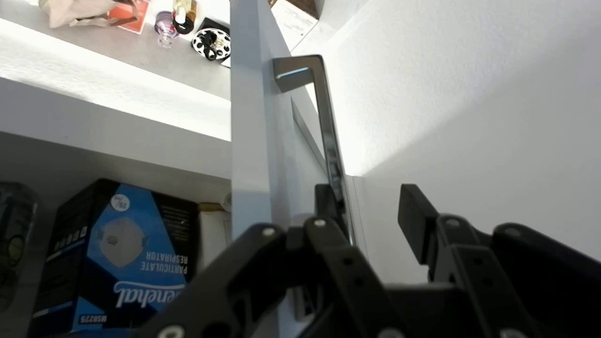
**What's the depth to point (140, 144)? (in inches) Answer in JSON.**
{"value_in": 14.6}

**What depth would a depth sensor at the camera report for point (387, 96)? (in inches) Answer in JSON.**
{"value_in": 23.9}

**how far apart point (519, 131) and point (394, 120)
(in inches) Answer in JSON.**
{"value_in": 7.7}

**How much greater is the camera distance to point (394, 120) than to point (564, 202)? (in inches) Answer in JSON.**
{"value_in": 8.1}

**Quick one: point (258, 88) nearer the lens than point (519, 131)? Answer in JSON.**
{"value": true}

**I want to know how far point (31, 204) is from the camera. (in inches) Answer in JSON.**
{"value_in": 16.1}

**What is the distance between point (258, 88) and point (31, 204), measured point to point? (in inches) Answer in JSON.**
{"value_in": 15.0}

